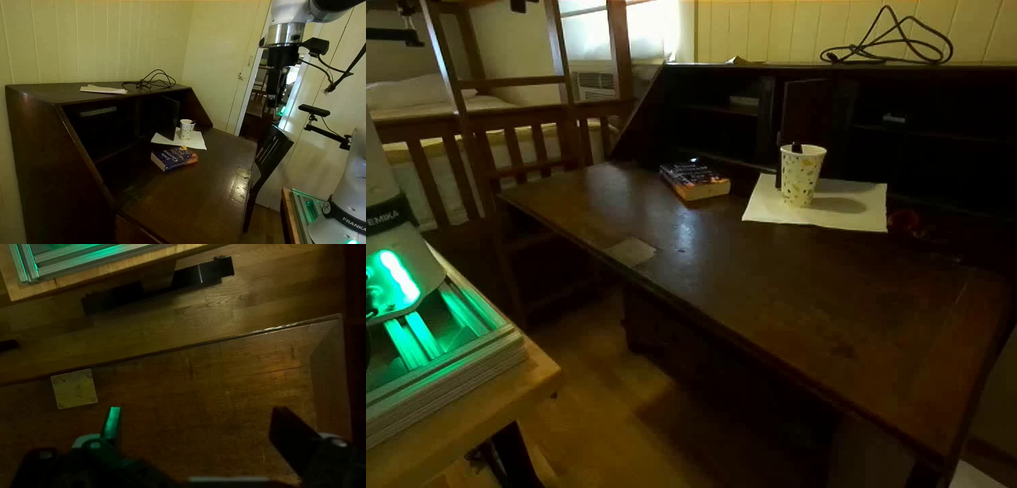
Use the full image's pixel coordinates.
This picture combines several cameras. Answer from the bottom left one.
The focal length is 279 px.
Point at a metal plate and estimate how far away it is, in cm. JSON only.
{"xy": [74, 388], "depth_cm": 53.0}
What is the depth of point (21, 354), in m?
1.462
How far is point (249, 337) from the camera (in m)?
0.499
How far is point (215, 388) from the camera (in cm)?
51.4
